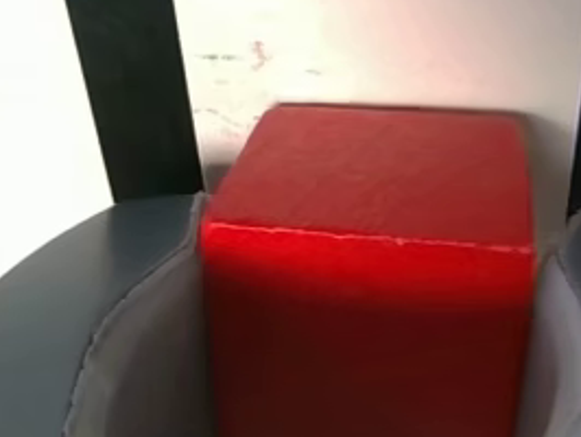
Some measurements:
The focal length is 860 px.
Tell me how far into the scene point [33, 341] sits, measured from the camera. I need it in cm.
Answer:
~8.8 cm.
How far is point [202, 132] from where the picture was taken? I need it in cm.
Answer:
~14.7 cm.
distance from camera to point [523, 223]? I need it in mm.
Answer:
~106 mm.
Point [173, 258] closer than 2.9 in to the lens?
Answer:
No.
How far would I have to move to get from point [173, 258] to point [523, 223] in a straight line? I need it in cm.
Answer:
~4.3 cm.
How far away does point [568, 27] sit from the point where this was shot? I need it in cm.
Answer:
~12.9 cm.
